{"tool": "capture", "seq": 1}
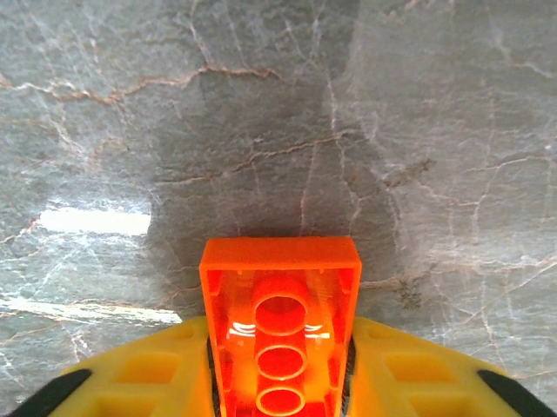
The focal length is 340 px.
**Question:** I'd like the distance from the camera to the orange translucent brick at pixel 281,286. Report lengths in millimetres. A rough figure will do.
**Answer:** 71 millimeters.

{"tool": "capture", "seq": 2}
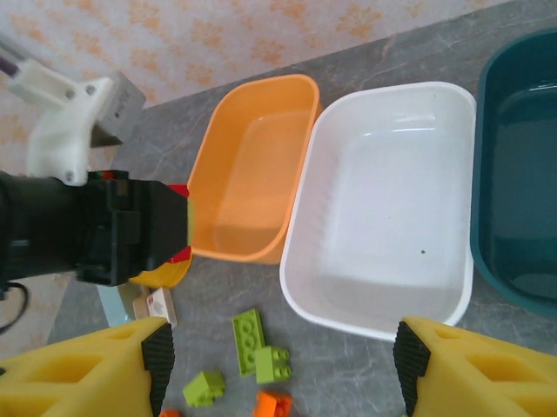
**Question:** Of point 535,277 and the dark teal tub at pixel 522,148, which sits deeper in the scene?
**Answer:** The dark teal tub at pixel 522,148.

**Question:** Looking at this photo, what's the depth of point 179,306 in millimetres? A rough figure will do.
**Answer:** 455 millimeters.

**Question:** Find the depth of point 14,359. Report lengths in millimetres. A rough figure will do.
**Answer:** 68 millimeters.

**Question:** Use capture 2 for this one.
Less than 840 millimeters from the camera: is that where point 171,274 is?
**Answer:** Yes.

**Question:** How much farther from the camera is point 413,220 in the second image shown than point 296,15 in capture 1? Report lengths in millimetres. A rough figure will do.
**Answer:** 290 millimeters.

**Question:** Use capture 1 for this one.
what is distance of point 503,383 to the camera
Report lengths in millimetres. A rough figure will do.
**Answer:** 59 millimeters.

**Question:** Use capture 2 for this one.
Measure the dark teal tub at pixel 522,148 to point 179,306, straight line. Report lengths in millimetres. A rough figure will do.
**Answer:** 436 millimeters.

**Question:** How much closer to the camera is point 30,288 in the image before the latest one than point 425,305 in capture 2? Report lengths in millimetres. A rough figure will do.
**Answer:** 227 millimeters.

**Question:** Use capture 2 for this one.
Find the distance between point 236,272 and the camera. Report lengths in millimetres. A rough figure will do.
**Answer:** 434 millimeters.

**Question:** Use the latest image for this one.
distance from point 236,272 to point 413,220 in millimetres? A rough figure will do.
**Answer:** 223 millimeters.

